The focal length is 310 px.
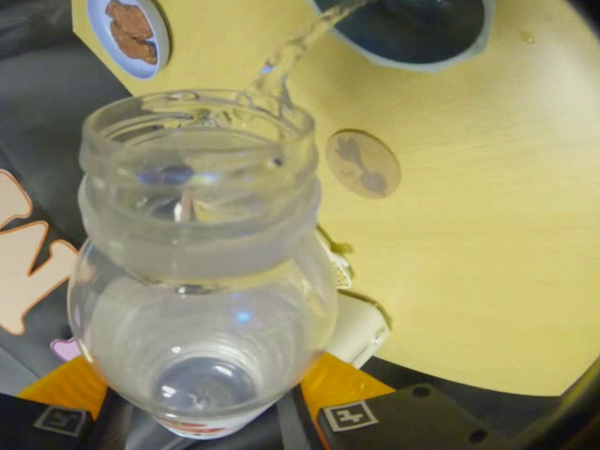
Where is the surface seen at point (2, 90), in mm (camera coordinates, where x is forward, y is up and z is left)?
(404, 390, 682)

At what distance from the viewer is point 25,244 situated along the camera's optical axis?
1.581 feet

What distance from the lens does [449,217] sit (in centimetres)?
27.9

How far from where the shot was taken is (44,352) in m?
0.497

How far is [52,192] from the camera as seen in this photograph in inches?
20.46

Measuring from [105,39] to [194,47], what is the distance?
0.632 ft

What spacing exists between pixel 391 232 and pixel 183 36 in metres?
0.385

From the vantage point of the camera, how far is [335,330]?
46.2 centimetres

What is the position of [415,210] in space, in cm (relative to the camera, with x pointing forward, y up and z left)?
(31.0, 1.6, -12.4)

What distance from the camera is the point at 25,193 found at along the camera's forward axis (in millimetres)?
480

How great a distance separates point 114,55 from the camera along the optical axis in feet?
1.209

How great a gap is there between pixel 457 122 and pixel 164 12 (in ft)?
1.196

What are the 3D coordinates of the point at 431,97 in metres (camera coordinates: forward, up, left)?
(0.202, 0.106, -0.109)

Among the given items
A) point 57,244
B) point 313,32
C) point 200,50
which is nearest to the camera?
point 313,32

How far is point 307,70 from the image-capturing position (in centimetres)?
26.2

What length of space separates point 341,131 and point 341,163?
48mm

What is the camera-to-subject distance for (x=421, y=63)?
0.386 feet

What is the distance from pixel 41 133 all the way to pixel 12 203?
0.207m

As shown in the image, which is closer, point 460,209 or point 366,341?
point 460,209

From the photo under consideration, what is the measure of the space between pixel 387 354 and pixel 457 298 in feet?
1.307

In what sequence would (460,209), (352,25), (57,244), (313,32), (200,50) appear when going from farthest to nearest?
(57,244)
(200,50)
(460,209)
(313,32)
(352,25)
